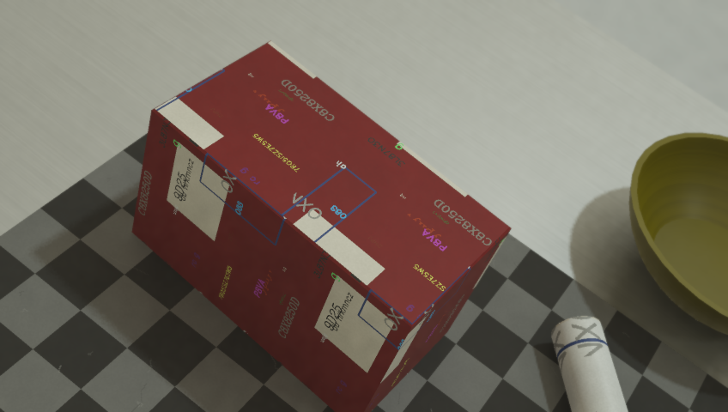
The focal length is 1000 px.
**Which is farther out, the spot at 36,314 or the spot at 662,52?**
The spot at 662,52.

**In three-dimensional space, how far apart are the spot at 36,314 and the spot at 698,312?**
Approx. 26.7 centimetres.

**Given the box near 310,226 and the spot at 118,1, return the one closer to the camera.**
The box near 310,226.

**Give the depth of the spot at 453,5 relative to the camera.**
Approx. 55.6 centimetres.

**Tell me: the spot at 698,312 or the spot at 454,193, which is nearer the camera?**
The spot at 454,193.

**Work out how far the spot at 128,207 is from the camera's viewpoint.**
Approx. 40.7 centimetres.

